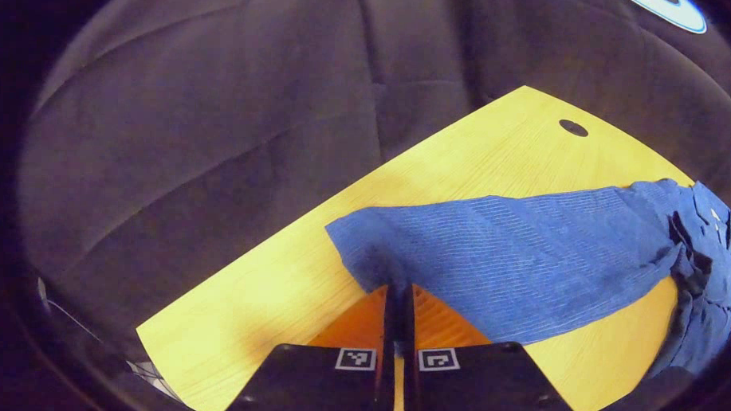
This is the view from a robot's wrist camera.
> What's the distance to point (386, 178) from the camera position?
Estimated at 0.26 meters.
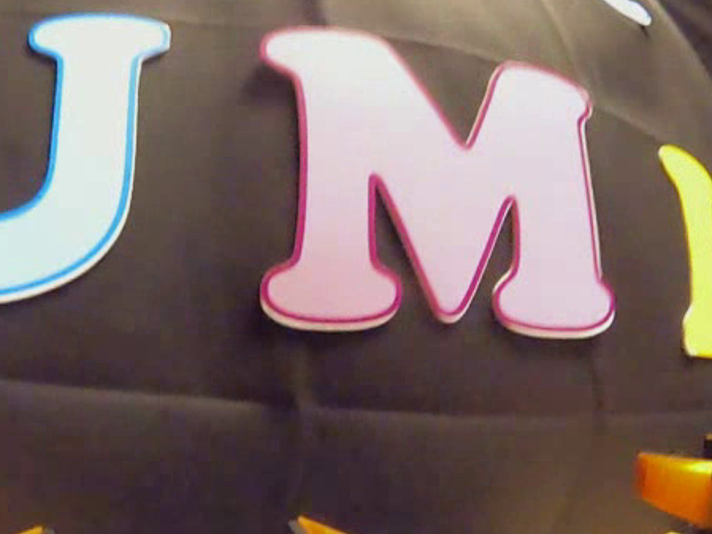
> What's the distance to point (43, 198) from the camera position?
Estimated at 0.31 meters.
